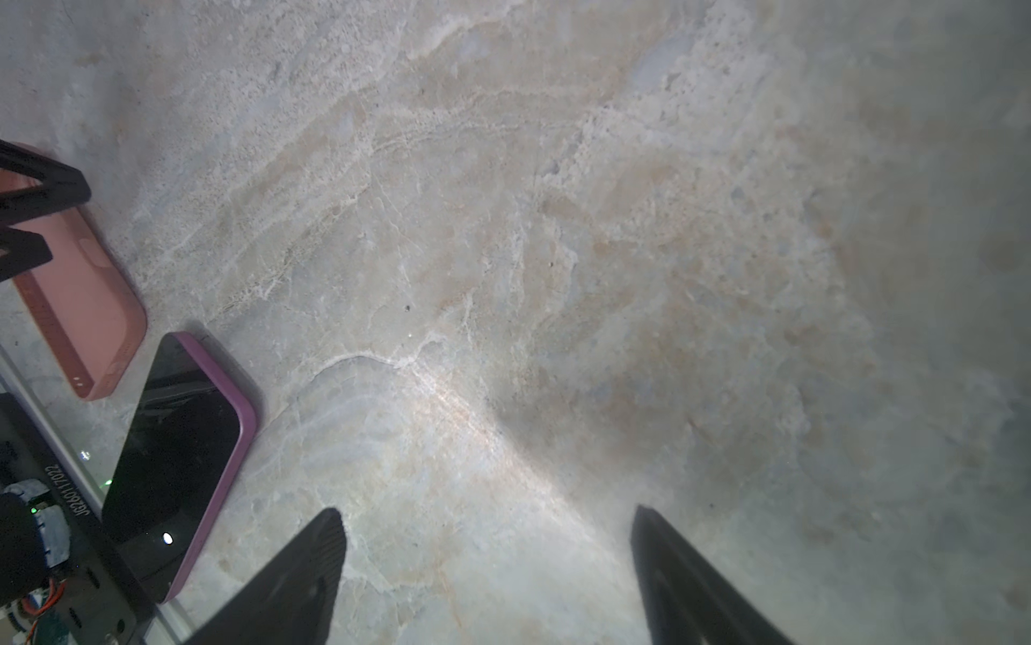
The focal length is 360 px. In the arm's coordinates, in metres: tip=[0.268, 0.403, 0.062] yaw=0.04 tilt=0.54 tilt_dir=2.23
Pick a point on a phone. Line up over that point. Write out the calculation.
Phone: at (173, 464)
Going straight down, the gripper lands at: (524, 460)
Gap right in the image ≈ -0.192 m
Gap up in the image ≈ -0.022 m
Image right, in the arm's axes = (cos(yaw), sin(yaw)) = (cos(0.04), sin(0.04)) = (0.999, 0.040)
Image up, in the arm's axes = (-sin(yaw), cos(yaw)) = (-0.040, 0.999)
Move = gap right × image right + gap up × image up = -0.192 × (0.999, 0.040) + (-0.022) × (-0.040, 0.999) = (-0.191, -0.030) m
New position = tip + move = (0.268, 0.403) + (-0.191, -0.030) = (0.077, 0.373) m
Distance to move = √((-0.191)² + (-0.030)²) = 0.193 m
Lined up before moving (within 0.02 m)? 0.193 ≥ 0.02, so no
